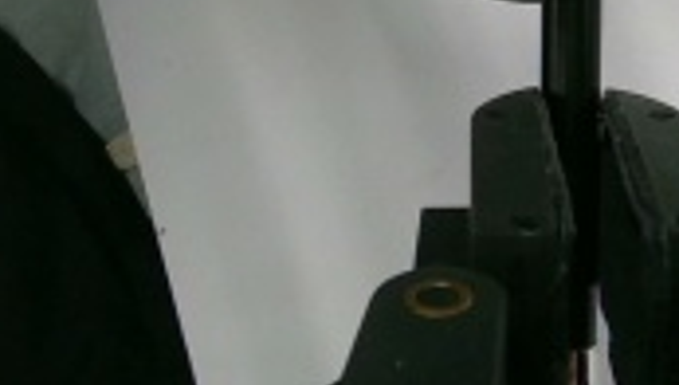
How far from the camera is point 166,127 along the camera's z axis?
8.92 inches

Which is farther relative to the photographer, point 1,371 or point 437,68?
point 1,371

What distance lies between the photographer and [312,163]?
20.8 cm

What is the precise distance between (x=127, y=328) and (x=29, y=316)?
28 millimetres

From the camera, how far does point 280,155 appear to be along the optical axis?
0.211 metres

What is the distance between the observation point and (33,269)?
282 mm

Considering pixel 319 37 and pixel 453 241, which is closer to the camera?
pixel 453 241

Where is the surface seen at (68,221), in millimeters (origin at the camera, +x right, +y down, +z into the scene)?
(-85, 8, 295)

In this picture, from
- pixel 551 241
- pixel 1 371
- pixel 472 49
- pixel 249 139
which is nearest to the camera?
pixel 551 241

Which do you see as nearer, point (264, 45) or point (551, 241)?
point (551, 241)

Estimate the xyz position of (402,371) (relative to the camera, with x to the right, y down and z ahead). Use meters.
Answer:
(0.005, 0.013, 0.062)

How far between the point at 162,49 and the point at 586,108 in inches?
6.43

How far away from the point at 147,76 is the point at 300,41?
44 millimetres

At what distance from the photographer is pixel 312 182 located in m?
0.207

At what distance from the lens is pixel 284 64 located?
0.700 feet

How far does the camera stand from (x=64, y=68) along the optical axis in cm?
33.6

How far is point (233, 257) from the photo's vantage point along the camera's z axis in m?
0.214

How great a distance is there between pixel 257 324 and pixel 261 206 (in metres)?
0.027

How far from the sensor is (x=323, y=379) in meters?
0.201

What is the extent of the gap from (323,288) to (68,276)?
0.370 feet

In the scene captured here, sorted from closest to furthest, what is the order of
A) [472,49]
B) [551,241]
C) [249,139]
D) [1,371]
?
[551,241] → [472,49] → [249,139] → [1,371]

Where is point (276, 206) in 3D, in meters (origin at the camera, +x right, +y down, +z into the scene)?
(-0.014, 0.003, 0.211)
